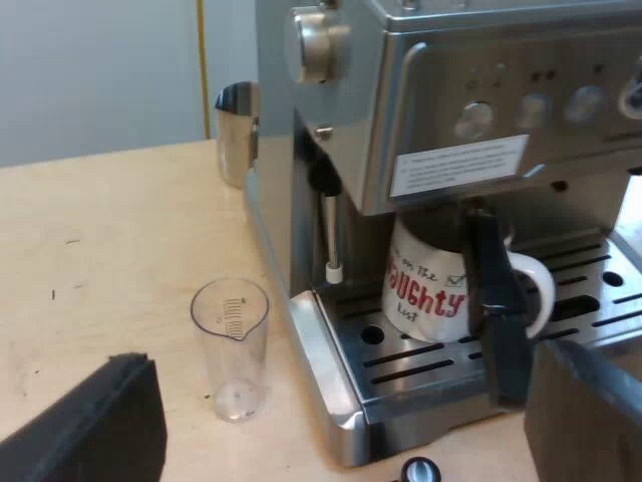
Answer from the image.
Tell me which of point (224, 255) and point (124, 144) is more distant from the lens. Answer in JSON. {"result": "point (124, 144)"}
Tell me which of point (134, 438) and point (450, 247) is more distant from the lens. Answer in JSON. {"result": "point (450, 247)"}
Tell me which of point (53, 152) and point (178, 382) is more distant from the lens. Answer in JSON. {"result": "point (53, 152)"}
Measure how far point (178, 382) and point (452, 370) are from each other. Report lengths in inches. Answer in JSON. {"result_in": 8.5}
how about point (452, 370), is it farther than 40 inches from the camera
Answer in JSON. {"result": false}
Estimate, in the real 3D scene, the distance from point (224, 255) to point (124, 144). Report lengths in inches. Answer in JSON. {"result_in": 24.6}
